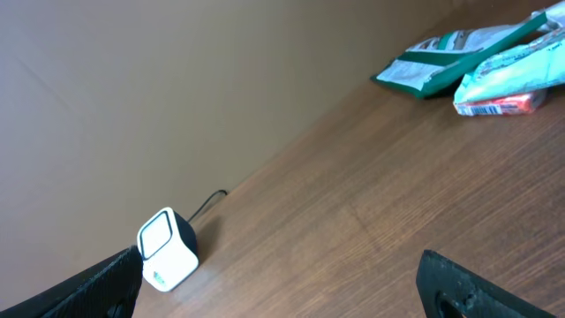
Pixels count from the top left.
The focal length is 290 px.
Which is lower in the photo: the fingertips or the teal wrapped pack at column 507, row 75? The fingertips.
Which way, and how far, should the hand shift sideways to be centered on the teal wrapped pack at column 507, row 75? Right 232 millimetres.
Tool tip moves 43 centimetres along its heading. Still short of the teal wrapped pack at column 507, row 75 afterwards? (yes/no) No.
